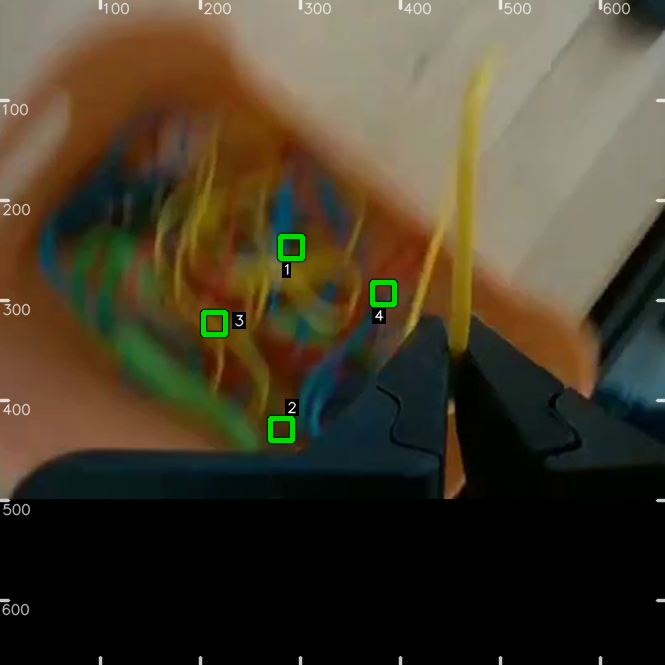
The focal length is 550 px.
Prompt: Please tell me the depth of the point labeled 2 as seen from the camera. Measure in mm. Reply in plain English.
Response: Maybe 238 mm.

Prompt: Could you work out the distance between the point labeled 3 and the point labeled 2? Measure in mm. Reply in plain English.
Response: I'd say 57 mm.

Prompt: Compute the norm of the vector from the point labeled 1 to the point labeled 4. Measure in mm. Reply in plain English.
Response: Roughly 47 mm.

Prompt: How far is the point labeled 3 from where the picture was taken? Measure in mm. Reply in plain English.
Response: Around 222 mm.

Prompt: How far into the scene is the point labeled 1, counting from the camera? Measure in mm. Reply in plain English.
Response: It's 219 mm away.

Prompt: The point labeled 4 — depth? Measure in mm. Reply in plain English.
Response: The camera is 238 mm from the point labeled 4.

